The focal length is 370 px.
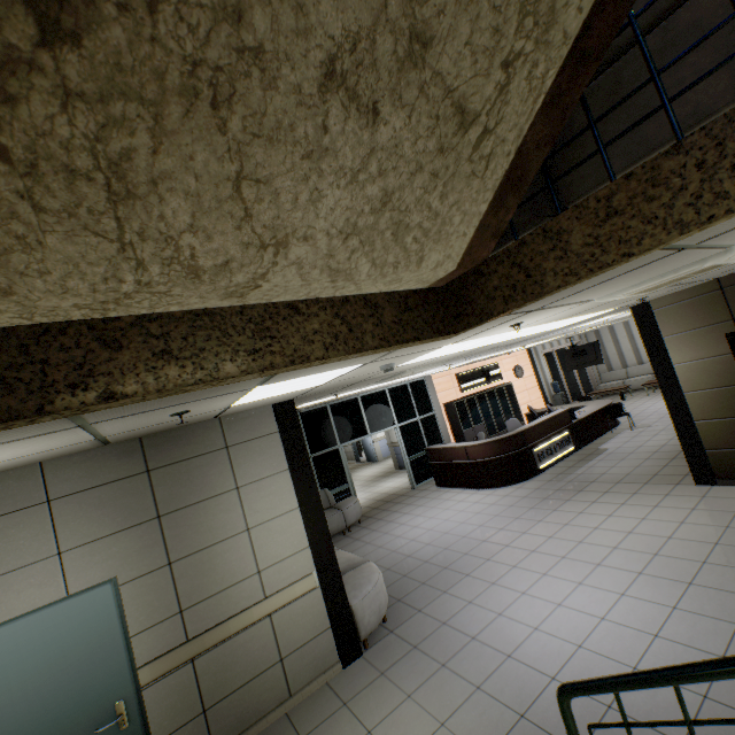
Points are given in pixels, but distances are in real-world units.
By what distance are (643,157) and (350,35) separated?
140 centimetres

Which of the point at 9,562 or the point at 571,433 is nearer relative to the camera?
the point at 9,562

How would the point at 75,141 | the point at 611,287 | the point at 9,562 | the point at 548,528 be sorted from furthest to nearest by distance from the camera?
the point at 548,528, the point at 9,562, the point at 611,287, the point at 75,141

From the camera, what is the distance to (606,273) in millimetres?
2195

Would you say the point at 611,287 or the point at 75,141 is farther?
the point at 611,287

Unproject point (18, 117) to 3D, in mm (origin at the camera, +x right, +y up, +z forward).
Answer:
(-731, 524, 771)

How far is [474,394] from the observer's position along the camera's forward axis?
42.7 feet

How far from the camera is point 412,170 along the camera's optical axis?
137 cm

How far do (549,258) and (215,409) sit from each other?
2894 millimetres

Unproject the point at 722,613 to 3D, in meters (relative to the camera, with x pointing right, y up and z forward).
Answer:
(3.49, -2.42, 3.61)

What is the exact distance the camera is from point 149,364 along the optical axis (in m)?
1.33

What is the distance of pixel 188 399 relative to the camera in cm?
228

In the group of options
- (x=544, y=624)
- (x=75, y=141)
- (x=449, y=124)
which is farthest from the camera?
(x=544, y=624)

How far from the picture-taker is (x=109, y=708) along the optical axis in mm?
3178

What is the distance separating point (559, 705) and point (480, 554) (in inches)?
175

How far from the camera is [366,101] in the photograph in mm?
1108

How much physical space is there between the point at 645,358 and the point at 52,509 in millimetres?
20784

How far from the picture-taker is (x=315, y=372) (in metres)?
2.80

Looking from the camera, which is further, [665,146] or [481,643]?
[481,643]

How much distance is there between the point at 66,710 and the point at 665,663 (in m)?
5.17

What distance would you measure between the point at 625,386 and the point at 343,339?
18087 millimetres

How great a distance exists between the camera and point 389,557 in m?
7.08

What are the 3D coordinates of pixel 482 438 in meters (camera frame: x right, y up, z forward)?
(3.38, -2.07, 10.75)
